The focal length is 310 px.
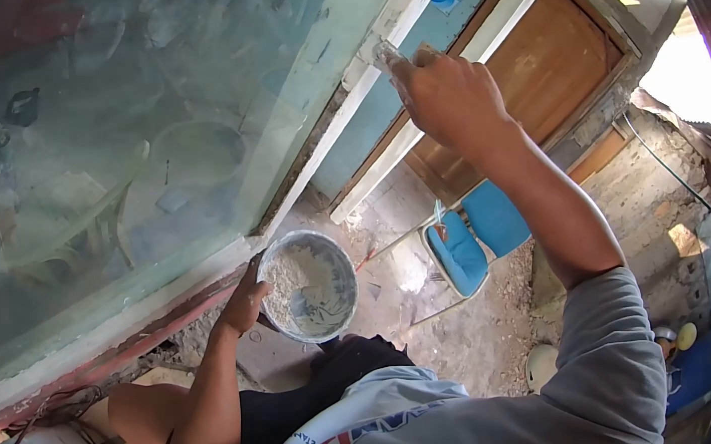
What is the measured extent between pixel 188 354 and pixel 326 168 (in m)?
1.06

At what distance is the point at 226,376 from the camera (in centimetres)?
38.5

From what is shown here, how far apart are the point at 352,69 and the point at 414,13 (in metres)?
0.11

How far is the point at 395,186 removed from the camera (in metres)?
2.15

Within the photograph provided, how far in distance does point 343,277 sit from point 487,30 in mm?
918

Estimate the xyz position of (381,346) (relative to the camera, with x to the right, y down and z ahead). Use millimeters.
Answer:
(72, 321, 749)

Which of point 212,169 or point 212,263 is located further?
point 212,169

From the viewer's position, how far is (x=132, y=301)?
1.413ft

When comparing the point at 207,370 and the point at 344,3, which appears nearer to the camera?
the point at 344,3

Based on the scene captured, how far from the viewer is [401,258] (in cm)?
185.5

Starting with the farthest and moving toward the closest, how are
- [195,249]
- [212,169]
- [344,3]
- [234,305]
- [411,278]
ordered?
[411,278]
[212,169]
[195,249]
[234,305]
[344,3]

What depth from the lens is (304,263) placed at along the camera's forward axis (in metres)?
0.59

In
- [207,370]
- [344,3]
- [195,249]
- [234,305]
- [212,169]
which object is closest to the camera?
[344,3]

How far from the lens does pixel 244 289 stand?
1.487 ft

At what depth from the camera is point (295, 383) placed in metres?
0.73

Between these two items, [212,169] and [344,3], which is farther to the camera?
[212,169]

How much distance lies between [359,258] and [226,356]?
1312 mm

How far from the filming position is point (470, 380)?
1.65m

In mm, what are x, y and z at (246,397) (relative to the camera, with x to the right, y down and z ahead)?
(-177, 320, 459)

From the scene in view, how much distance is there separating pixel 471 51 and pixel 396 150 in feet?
1.76

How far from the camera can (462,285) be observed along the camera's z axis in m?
1.39

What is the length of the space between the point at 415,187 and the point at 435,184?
0.24 meters

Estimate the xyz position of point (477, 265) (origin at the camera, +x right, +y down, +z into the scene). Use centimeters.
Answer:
(65.0, 24.3, 155.0)
